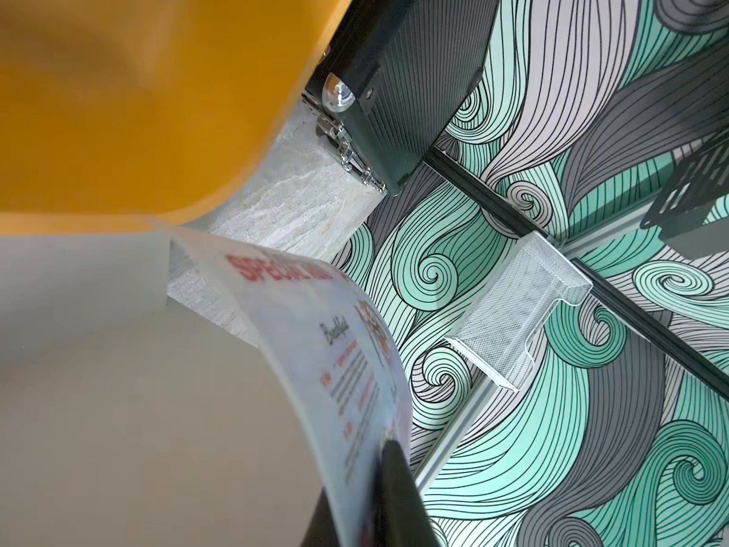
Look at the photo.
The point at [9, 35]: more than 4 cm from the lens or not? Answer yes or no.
yes

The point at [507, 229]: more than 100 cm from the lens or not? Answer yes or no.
no

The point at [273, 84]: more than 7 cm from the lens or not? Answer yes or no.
yes

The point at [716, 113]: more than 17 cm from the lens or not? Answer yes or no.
yes

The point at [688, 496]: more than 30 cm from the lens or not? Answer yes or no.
yes

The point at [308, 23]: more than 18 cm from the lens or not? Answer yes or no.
no

